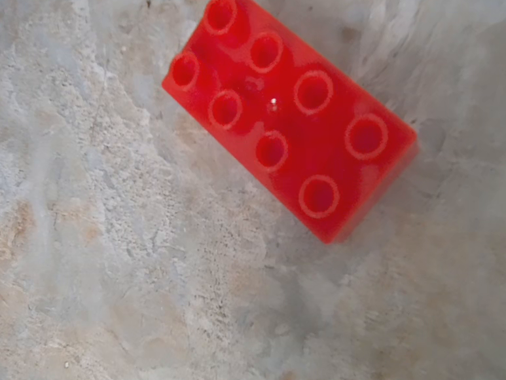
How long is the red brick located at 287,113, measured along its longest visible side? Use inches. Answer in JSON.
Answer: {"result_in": 2.5}
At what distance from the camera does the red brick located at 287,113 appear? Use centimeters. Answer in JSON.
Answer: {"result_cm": 11.0}
